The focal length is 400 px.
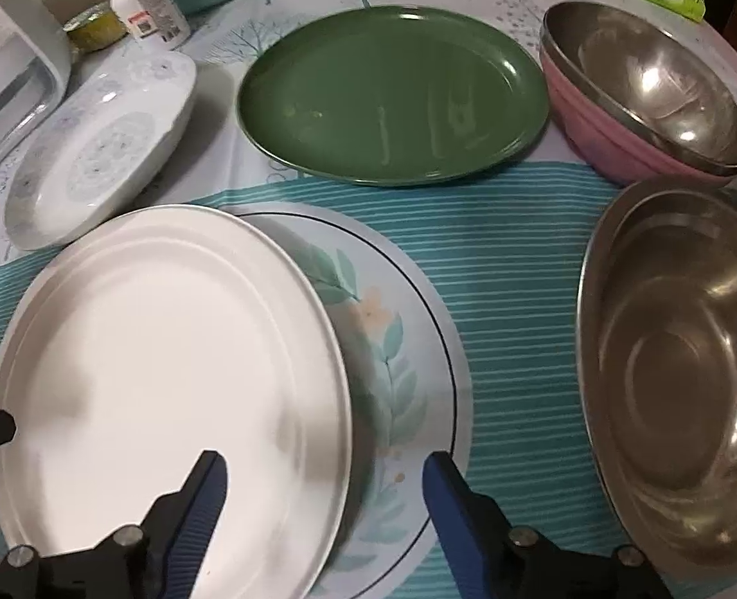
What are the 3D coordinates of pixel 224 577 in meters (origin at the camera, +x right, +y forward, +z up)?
(-0.058, 0.125, -0.115)

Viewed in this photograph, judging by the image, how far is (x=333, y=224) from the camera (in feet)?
0.594

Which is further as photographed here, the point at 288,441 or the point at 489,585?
the point at 288,441

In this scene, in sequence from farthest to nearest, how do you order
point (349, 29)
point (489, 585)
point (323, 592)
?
1. point (349, 29)
2. point (323, 592)
3. point (489, 585)

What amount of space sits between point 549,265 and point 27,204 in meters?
0.351

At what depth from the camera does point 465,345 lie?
0.504 ft

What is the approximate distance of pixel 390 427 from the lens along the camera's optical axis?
14.5 cm

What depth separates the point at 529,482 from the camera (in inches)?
5.16

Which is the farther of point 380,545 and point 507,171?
point 507,171

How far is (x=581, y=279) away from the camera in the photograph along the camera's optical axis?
0.108 m

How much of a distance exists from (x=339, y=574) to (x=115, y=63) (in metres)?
0.480

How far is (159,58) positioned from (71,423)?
268mm

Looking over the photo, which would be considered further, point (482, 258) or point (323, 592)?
point (482, 258)

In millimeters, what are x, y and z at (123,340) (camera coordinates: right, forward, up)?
(-124, 172, -18)

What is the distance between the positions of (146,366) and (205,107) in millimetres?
179

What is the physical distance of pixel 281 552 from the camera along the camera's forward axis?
12.7 centimetres

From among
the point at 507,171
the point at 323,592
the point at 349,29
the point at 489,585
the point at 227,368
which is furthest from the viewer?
the point at 349,29

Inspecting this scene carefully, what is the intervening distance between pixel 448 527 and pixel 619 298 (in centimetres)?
11.4

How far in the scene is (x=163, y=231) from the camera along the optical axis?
0.578 feet

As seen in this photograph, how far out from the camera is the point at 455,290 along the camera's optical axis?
0.533 ft

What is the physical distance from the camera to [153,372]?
163mm

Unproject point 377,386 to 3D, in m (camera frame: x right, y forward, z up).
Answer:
(0.004, 0.151, -0.034)

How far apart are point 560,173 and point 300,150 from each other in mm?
135
